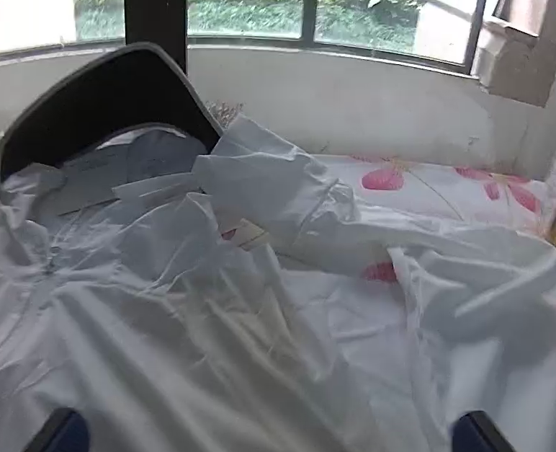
Checking the point at <423, 230> against the point at <284, 438>, the one with less depth is the point at <284, 438>.
Measured from the camera, the point at <378, 82> is 1754 mm away.
The camera sees the point at <420, 344> at a depth of 230 mm.
Seen from the camera, of the point at <413, 143> and the point at <287, 290> the further one is the point at <413, 143>.
